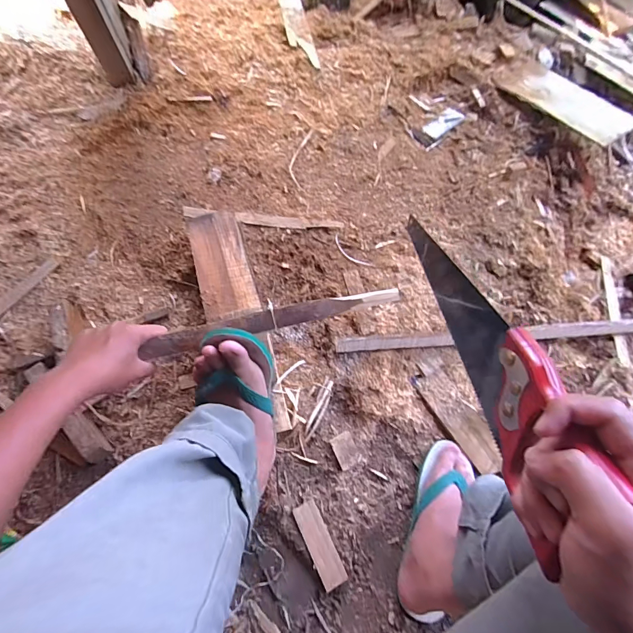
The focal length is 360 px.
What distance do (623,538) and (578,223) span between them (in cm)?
79.3

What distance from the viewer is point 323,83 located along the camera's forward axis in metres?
0.81

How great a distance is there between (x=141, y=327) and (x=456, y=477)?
0.54m

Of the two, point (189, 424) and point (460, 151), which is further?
point (460, 151)

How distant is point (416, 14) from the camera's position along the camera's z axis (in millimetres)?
892

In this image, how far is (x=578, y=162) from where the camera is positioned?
778 mm

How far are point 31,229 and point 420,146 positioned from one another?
82.3cm

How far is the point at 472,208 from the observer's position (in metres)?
0.74

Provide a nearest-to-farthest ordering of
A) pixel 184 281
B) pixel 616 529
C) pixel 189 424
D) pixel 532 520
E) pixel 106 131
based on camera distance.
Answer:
pixel 616 529 → pixel 532 520 → pixel 189 424 → pixel 184 281 → pixel 106 131

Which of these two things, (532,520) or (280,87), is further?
(280,87)

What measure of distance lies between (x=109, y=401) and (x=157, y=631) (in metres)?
0.55

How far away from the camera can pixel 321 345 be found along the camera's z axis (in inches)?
26.00

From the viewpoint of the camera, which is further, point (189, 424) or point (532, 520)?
point (189, 424)

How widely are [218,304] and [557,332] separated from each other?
2.011ft

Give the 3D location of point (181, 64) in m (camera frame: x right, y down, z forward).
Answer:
(-0.289, -0.539, 0.776)

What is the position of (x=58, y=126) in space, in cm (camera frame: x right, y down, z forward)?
(-55.3, -40.6, 77.7)

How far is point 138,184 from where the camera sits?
2.466 feet

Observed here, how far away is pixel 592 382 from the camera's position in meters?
0.67

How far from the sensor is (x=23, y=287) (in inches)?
26.76

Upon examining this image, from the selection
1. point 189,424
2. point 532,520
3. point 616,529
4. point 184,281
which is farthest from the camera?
point 184,281

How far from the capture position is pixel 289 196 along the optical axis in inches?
29.31

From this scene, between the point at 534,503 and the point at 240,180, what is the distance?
2.352 ft

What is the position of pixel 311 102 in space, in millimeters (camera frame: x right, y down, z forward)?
(-11, -473, 802)
